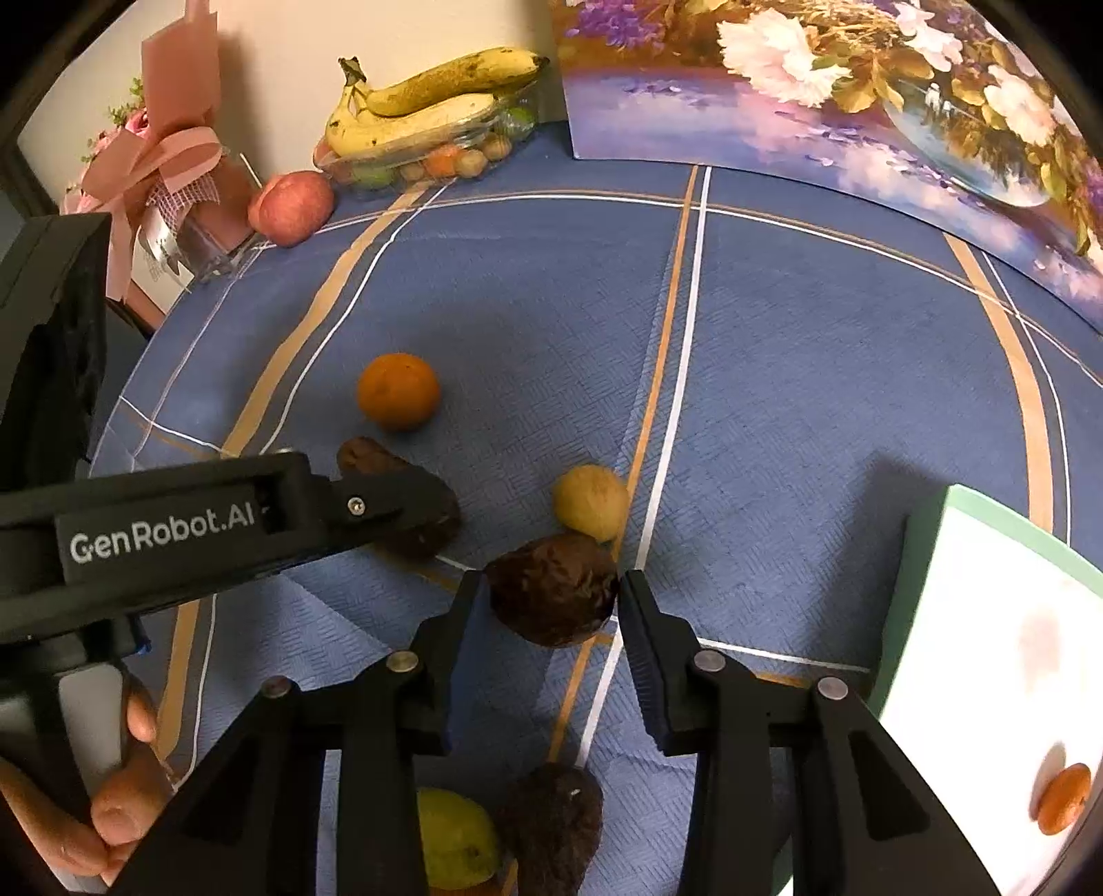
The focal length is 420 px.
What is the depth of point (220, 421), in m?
0.221
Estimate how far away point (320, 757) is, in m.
0.060
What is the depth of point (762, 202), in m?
0.195
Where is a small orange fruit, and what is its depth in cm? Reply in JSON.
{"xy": [396, 390], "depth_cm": 15.8}
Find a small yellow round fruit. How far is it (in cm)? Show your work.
Location: (587, 495)
Edge pixels: (555, 483), (626, 516)
Span in the image = sqrt((626 - 555)^2 + (516 - 483)^2) = 78 px
Physical span: about 2.5 cm
Depth = focal length * physical span / span in the image = 420 * 2.5 / 78 = 13.5 cm
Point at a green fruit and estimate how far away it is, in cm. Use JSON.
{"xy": [457, 828], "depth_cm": 8.5}
